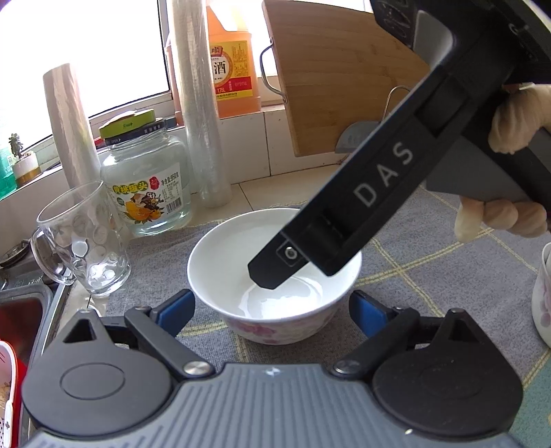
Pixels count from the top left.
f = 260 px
The actual distance between the spot at pixel x=366, y=247 and the spot at pixel x=200, y=37 is close to 0.31 meters.
In terms of distance to the camera, between the spot at pixel x=351, y=335 and the spot at pixel x=130, y=271 the larger belongs to the spot at pixel x=130, y=271.
The camera sees the spot at pixel x=189, y=356 at a depth of 0.06 meters.
Looking through the camera, the spot at pixel x=167, y=404 is about 0.04 meters away.
As far as I can tell, the spot at pixel x=472, y=329 is 0.07 meters from the camera.
